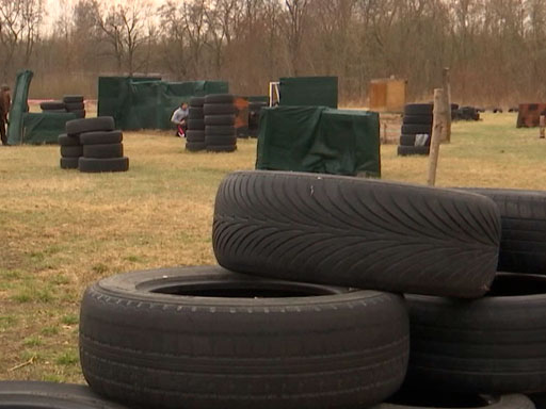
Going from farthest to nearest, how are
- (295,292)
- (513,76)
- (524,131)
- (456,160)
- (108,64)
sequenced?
(108,64) → (513,76) → (524,131) → (456,160) → (295,292)

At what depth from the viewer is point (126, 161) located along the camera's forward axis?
18609 mm

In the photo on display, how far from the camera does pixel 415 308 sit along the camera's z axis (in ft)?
11.5

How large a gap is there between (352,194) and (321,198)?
10 centimetres

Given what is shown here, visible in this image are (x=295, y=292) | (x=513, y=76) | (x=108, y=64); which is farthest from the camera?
(x=108, y=64)

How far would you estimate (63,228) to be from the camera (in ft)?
36.0

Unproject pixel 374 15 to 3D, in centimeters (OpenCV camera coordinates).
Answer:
(592, -1125, 5928)

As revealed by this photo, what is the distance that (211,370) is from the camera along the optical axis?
112 inches

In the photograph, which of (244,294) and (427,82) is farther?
(427,82)

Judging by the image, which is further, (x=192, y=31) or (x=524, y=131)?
(x=192, y=31)

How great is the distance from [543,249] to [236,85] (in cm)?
5409

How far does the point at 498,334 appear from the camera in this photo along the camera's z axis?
11.1 ft

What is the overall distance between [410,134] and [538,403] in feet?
67.1

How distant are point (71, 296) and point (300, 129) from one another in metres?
9.41

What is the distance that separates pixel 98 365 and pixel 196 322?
1.30ft

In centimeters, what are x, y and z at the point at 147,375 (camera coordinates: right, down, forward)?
(-38, 52, 291)

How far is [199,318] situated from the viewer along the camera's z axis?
2.86 m

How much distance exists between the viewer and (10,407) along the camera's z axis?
3.11 metres

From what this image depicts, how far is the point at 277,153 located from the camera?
16.4 metres

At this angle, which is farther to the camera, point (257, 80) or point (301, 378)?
point (257, 80)

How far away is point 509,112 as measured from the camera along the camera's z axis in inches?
1951

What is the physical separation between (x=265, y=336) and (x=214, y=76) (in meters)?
61.0

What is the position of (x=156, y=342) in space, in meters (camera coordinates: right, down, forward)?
(-0.35, 0.41, 2.88)
